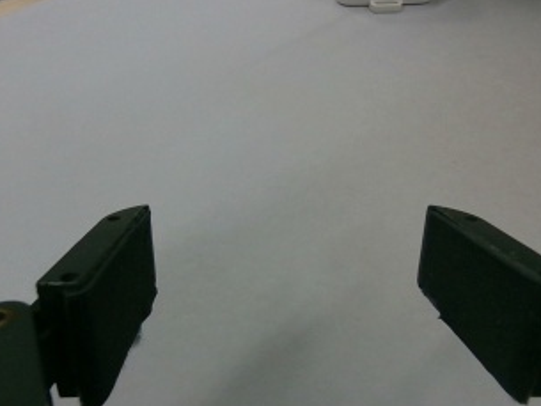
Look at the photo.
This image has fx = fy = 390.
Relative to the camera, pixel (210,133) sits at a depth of 8.5 in.
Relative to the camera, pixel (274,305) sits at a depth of 6.0 in.
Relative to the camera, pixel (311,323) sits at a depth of 5.8 in.
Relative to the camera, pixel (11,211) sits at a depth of 7.6 in.
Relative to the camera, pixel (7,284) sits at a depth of 6.5 in.
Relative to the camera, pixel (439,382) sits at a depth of 5.2 in.
